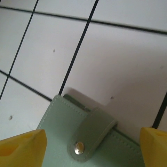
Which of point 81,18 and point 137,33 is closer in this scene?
point 137,33

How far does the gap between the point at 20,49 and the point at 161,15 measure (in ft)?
0.601

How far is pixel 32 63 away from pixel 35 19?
0.065 m

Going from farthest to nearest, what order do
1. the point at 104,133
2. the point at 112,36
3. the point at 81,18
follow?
the point at 81,18 > the point at 112,36 > the point at 104,133

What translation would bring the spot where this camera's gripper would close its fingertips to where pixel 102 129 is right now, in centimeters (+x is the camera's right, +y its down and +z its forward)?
(1.0, 0.2, 1.9)

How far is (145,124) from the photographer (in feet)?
0.362

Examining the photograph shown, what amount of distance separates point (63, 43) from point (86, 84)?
2.42 inches

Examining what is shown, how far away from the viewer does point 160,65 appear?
112 millimetres

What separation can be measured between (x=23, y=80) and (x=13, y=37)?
0.078 m

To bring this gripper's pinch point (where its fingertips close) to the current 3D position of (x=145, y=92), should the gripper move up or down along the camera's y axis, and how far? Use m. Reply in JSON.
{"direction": "up", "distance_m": 0.028}

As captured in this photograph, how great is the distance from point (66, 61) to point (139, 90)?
0.283 ft

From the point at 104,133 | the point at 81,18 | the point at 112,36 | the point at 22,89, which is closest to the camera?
the point at 104,133

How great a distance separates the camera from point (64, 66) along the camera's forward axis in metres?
0.160

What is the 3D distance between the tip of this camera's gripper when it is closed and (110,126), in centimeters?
2.4

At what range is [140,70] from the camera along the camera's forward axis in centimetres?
11.9

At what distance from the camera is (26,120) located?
17.5cm

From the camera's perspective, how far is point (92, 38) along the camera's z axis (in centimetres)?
14.8

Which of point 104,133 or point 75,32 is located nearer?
point 104,133

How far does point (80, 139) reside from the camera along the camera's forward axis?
11.6cm

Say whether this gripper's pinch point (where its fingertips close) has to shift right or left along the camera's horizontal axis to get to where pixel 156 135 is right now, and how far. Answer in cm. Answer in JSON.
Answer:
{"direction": "right", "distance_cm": 3.4}

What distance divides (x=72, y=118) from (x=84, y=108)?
1.6 centimetres

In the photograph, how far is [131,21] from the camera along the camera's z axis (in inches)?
5.14

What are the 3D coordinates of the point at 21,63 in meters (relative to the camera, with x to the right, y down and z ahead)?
(-0.087, -0.029, 0.197)

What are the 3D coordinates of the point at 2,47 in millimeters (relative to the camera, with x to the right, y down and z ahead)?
(-129, -57, 225)

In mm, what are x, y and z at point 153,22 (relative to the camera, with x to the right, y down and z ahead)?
(63, -55, 120)

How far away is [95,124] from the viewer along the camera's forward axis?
114 millimetres

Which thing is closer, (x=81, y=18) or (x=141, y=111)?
(x=141, y=111)
